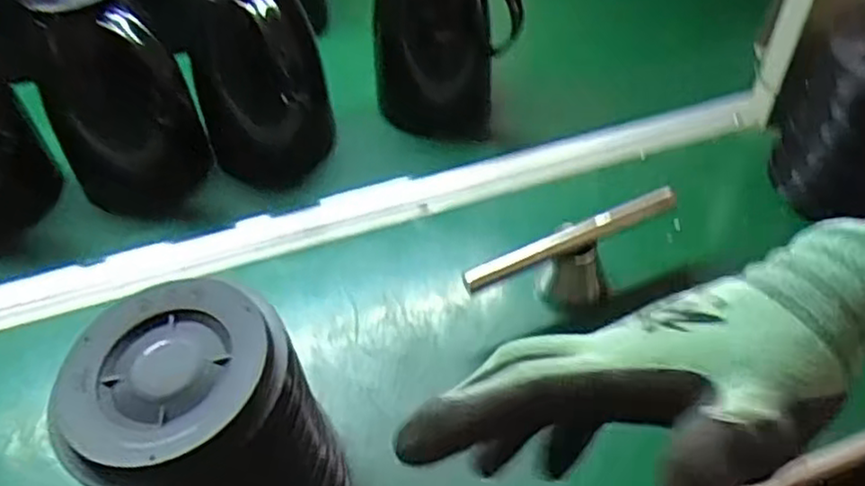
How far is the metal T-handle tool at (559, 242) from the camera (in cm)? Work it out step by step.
Opposite edges: (466, 291), (676, 198)
Real size across the line of sight ≈ 19.6 cm
Size in pixels = √((676 - 466)² + (291 - 198)²) = 230 px
Focal length ≈ 720 px
Depth = focal length × real size / size in pixels = 720 × 19.6 / 230 = 61.4 cm
